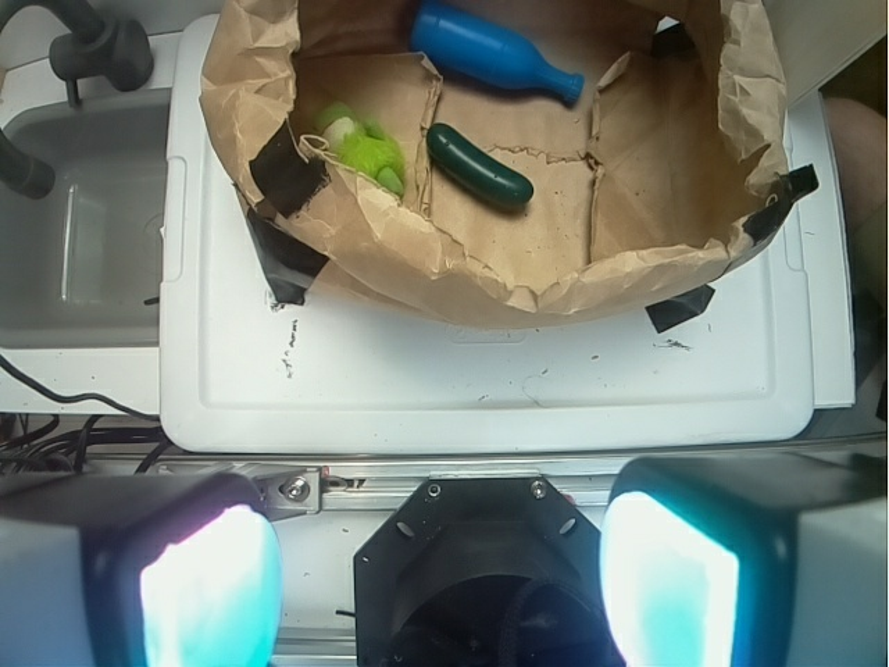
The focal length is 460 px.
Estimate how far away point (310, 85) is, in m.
0.297
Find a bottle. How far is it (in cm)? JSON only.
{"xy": [493, 50], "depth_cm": 27.2}
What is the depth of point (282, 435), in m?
0.287
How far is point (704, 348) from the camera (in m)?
0.286
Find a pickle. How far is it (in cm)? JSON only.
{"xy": [479, 167], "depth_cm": 27.5}
